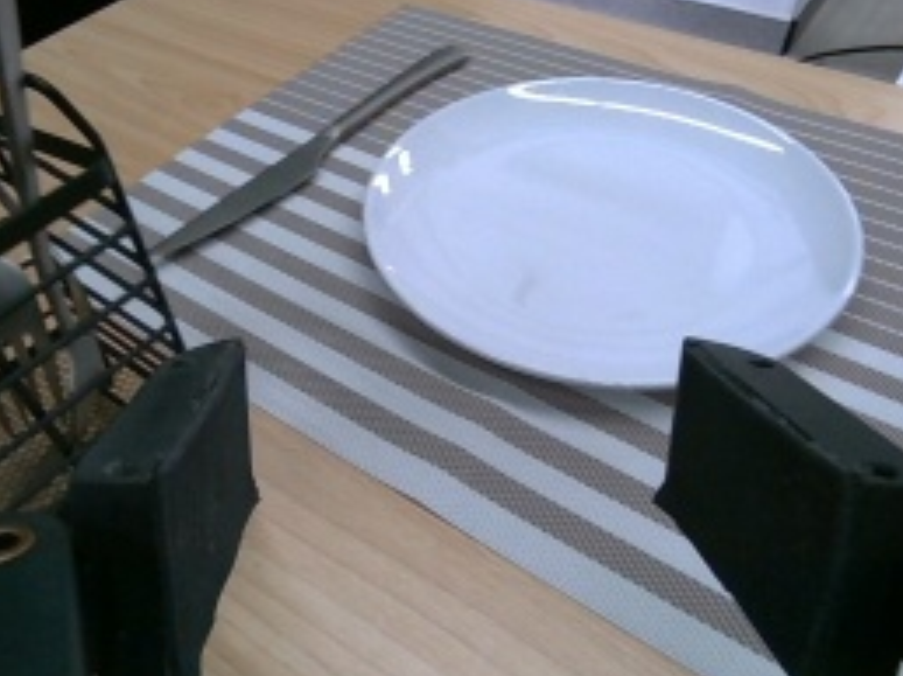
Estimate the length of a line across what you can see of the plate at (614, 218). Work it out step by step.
Actual span ≈ 19.8 cm
Edge pixels: (361, 212), (864, 253)
Span in the image = sqrt((864 - 361)^2 + (253 - 212)^2) = 505 px
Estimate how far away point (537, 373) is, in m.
0.261
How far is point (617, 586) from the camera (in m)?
0.227
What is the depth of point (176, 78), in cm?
45.5
